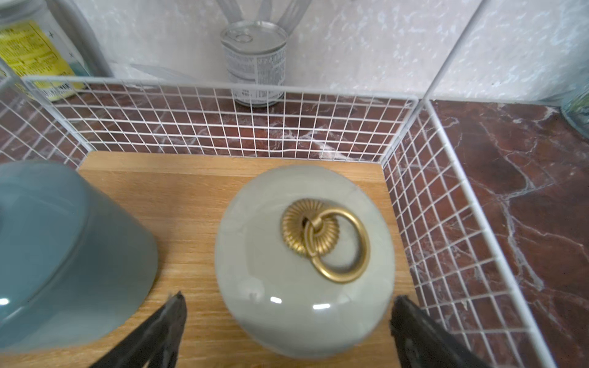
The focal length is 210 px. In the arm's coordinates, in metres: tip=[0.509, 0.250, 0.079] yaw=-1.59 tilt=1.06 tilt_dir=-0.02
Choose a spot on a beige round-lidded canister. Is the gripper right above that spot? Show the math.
Beige round-lidded canister: at (302, 264)
Where the gripper would land: (289, 304)
Gap right in the picture: about 0.004 m
Gap up in the picture: about 0.008 m
Picture right, in the arm's axes = (cos(yaw), sin(yaw)) = (cos(-1.59), sin(-1.59)) = (-0.019, -1.000)
Picture up, in the arm's axes = (-sin(yaw), cos(yaw)) = (1.000, -0.019)
Move = gap right * picture right + gap up * picture up = 0.004 * (-0.019, -1.000) + 0.008 * (1.000, -0.019) = (0.008, -0.004) m
Goal = tip + move = (0.509, 0.250) + (0.008, -0.004) = (0.517, 0.246) m
Distance to move = sqrt(0.008^2 + (-0.004)^2) = 0.009 m
Lined up (within 0.02 m)? 0.009 < 0.02, so yes
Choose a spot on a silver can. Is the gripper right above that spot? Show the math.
Silver can: at (253, 60)
Where the gripper would land: (289, 304)
Gap right in the picture: about -0.038 m
Gap up in the picture: about 0.214 m
Picture right, in the arm's axes = (cos(yaw), sin(yaw)) = (cos(-1.59), sin(-1.59)) = (-0.019, -1.000)
Picture up, in the arm's axes = (-sin(yaw), cos(yaw)) = (1.000, -0.019)
Move = gap right * picture right + gap up * picture up = -0.038 * (-0.019, -1.000) + 0.214 * (1.000, -0.019) = (0.215, 0.034) m
Goal = tip + move = (0.509, 0.250) + (0.215, 0.034) = (0.724, 0.284) m
Distance to move = sqrt(0.215^2 + 0.034^2) = 0.218 m
Lined up (within 0.02 m)? 0.218 >= 0.02, so no
